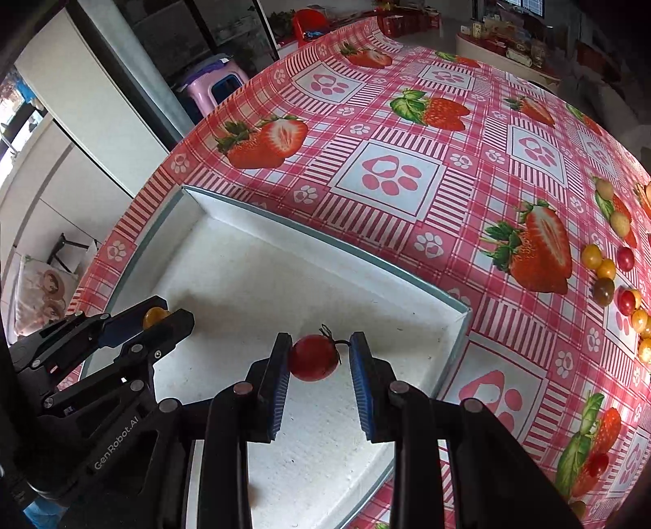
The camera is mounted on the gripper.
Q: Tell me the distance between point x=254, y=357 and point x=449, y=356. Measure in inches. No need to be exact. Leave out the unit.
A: 4
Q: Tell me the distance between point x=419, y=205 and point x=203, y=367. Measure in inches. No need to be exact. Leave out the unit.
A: 7
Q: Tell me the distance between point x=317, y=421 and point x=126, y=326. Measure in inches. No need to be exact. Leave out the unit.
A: 5
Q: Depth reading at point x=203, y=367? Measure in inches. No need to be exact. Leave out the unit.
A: 6
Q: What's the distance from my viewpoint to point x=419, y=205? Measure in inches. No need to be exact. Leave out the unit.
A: 6
